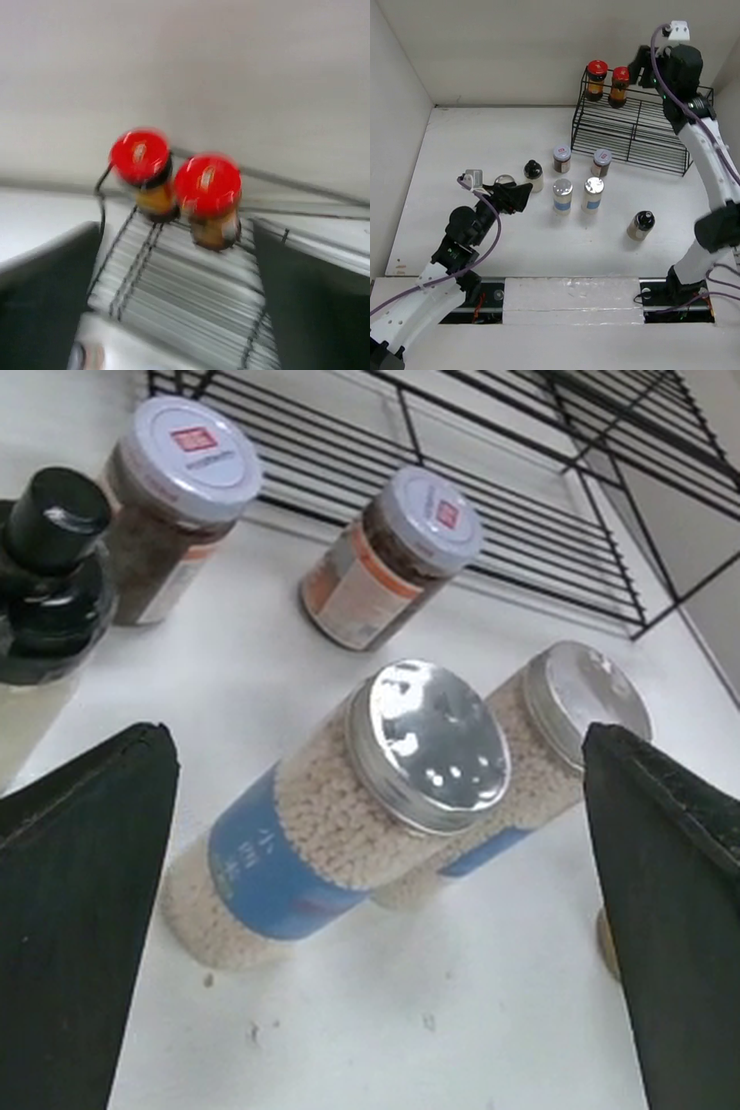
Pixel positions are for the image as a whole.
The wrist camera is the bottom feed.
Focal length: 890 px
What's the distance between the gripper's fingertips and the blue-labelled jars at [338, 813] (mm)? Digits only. 135
